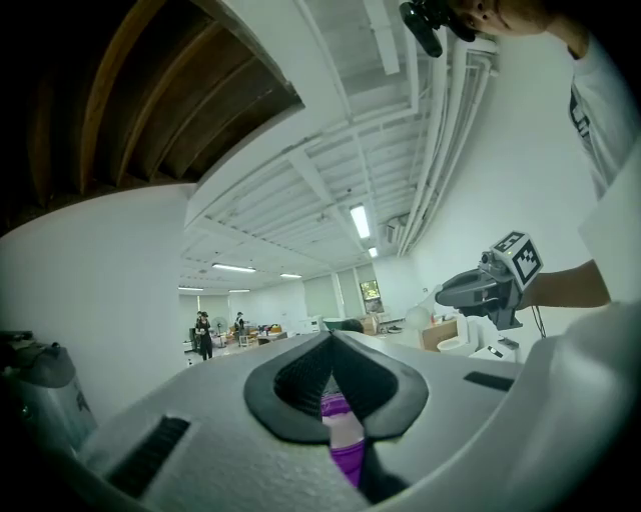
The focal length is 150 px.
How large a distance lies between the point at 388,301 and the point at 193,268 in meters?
5.438

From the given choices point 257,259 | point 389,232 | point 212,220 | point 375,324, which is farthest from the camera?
point 375,324

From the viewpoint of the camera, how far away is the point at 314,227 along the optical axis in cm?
291.2

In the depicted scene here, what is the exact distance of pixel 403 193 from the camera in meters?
2.244

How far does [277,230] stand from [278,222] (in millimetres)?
270

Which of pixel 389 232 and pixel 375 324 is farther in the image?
pixel 375 324

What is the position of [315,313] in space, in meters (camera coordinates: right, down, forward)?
(-0.320, 1.968, 4.976)

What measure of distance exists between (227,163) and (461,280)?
1.514 metres

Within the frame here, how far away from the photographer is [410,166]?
5.467 ft

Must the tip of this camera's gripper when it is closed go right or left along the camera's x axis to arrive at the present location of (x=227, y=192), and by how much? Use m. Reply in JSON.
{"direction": "left", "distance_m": 0.967}

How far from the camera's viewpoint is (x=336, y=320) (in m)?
5.004

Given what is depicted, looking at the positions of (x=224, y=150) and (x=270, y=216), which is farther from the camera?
(x=270, y=216)

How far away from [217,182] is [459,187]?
8.964 ft

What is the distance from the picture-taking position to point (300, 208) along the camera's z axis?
88.05 inches

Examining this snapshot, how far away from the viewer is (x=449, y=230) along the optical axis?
2103 mm

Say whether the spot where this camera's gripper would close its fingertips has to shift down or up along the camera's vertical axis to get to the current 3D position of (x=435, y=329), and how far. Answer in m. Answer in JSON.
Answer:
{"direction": "down", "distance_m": 1.168}

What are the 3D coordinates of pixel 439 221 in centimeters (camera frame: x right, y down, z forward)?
(208.3, -63.3, 237.4)

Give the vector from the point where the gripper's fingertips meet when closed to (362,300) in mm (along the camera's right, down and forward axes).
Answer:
(1183, 1403, 4652)

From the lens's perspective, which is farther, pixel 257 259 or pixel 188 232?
pixel 257 259

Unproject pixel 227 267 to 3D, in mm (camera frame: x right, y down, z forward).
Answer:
(-2201, 262, 3083)

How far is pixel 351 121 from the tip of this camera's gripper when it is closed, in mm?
1293

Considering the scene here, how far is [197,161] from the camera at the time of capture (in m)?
1.004

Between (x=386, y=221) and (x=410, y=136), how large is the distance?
6.721 ft

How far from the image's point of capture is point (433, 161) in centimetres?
129.4

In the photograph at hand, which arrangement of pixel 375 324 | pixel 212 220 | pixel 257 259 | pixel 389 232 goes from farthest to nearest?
1. pixel 375 324
2. pixel 257 259
3. pixel 389 232
4. pixel 212 220

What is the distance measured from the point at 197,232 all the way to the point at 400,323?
569.3cm

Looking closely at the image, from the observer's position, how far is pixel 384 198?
233.6 centimetres
